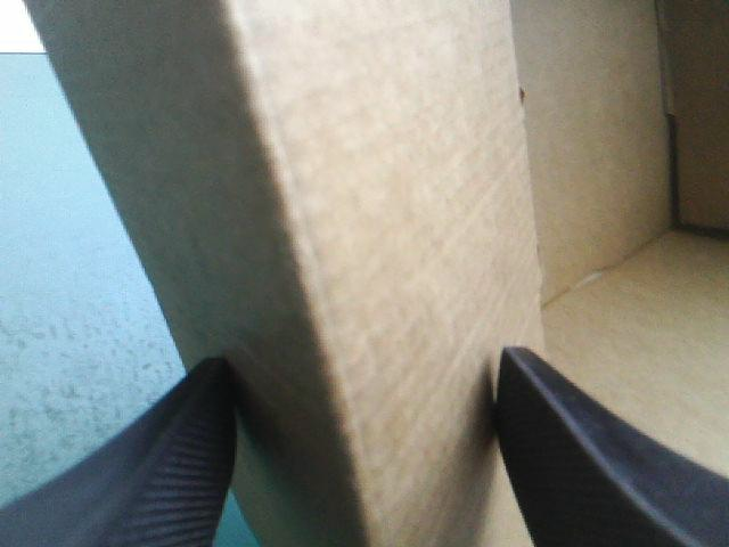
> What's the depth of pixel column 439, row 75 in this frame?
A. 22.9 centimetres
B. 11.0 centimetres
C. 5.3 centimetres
B
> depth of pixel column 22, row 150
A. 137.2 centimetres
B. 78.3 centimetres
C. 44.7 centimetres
C
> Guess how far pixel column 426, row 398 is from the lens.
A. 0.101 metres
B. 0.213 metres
A
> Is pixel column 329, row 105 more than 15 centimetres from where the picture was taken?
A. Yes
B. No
B
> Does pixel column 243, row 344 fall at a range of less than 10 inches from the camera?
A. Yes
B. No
A
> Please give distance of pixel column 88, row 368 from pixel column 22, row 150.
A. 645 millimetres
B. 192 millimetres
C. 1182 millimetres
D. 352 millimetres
B
